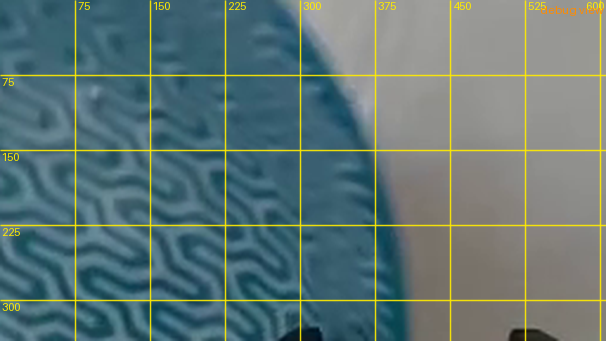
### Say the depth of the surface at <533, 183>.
Around 13.4 centimeters

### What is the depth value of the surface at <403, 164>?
Around 13.6 centimeters

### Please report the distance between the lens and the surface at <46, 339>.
Around 12.0 centimeters

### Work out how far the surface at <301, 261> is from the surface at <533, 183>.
Around 4.7 centimeters

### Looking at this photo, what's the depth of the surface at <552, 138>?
Around 13.5 centimeters

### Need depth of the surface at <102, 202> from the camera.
Around 12.3 centimeters

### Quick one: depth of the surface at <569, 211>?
Around 13.3 centimeters

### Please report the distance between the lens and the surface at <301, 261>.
Around 11.5 centimeters

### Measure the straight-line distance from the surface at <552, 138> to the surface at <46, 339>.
Around 9.2 centimeters

